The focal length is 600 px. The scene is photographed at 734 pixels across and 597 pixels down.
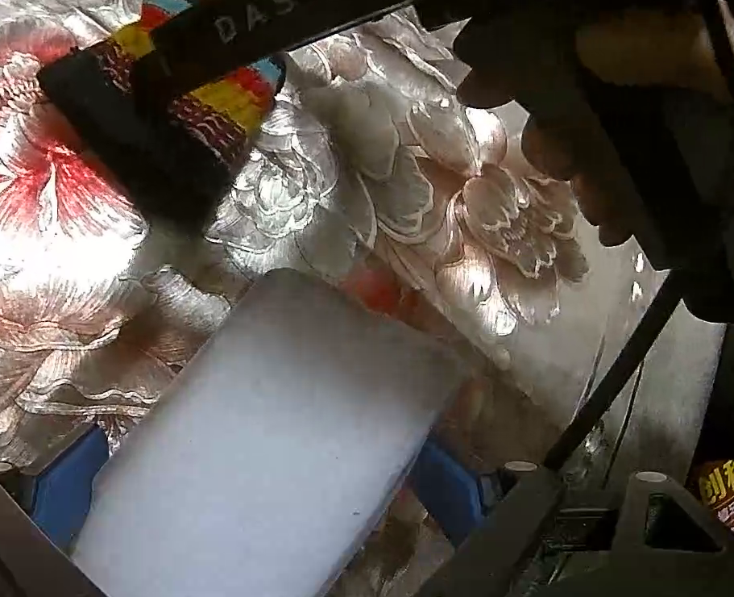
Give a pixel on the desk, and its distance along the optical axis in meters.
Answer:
[424, 171], 0.262 meters

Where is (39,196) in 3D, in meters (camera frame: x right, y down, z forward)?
(-0.111, -0.036, 0.182)

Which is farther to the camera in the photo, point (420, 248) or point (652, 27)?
point (420, 248)

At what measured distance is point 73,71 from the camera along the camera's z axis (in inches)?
7.14

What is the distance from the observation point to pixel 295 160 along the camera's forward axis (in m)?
0.233

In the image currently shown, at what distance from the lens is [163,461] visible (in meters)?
0.117

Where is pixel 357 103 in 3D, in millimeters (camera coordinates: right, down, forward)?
(-3, -86, 258)

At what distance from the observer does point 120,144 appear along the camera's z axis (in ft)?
0.607

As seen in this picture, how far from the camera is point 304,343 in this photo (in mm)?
134

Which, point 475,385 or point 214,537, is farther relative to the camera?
point 475,385

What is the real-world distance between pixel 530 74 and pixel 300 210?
122mm

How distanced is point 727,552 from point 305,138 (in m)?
0.211

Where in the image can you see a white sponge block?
[264,446]

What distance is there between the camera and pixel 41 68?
0.197 m

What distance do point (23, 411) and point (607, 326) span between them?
258 mm

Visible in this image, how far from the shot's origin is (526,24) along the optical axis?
115mm

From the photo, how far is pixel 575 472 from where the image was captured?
0.806 feet

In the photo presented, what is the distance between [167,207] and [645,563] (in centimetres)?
18.4
